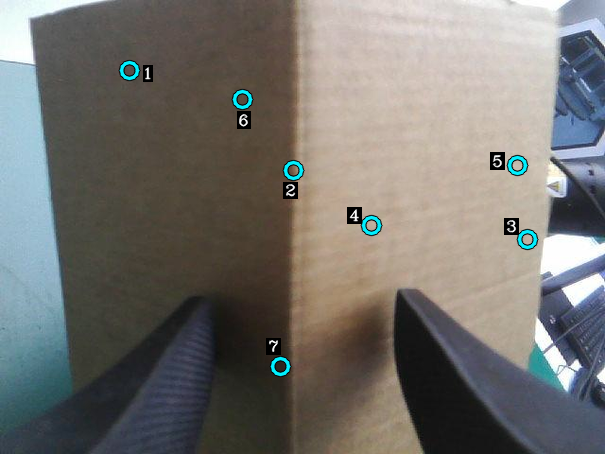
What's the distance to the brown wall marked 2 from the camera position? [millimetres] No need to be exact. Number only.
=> 101
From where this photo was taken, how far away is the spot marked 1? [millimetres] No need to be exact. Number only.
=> 130
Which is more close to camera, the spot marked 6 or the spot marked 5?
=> spot marked 6
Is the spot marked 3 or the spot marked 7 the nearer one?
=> spot marked 7
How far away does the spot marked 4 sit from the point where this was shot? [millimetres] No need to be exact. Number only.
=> 119
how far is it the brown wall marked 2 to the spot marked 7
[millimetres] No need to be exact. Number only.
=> 47
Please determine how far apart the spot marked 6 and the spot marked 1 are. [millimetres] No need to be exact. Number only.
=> 43
